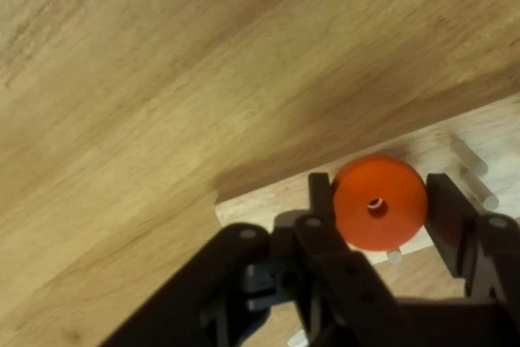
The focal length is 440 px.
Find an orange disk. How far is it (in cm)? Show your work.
Position in the image: (390, 189)
Opposite edges: (380, 154), (380, 251)
Span in the image = 251 - 154 = 97 px
True span ≈ 3.7 cm
Distance from the camera = focal length * true span / span in the image = 440 * 3.7 / 97 = 16.8 cm
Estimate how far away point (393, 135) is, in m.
0.191
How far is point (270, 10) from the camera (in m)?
0.180
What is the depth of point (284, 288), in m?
0.120
